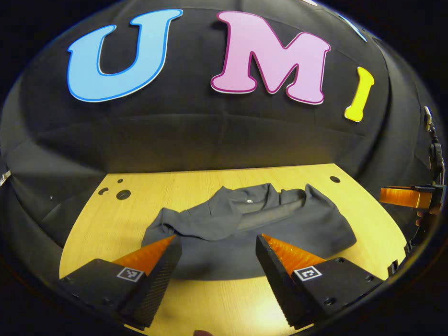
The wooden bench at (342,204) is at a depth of 16.5 in.
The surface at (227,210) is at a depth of 15.6 in.
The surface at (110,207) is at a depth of 14.6 in.
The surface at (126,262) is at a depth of 2.8 in.
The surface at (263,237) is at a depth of 5.2 in.
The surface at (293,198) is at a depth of 17.5 in.
